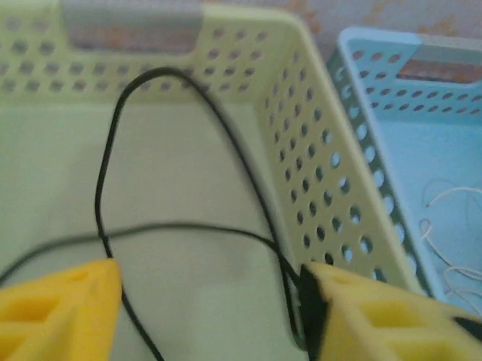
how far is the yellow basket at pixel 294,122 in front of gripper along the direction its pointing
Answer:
0.132 m
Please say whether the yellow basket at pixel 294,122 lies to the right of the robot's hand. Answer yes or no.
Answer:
Yes
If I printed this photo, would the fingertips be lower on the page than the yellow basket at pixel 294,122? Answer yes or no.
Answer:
Yes
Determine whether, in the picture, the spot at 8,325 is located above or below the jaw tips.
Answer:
Below
